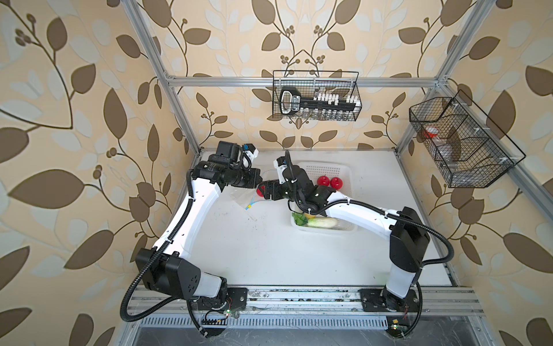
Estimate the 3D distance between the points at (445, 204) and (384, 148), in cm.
45.1
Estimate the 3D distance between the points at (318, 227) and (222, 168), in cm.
51.8
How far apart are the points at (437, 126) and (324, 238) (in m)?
0.664
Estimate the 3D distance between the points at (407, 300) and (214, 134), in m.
1.127
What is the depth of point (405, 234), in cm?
45.1
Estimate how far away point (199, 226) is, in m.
0.482
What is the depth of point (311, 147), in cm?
125.7
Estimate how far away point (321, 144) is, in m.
1.233
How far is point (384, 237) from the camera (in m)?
0.488
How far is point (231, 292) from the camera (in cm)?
76.2
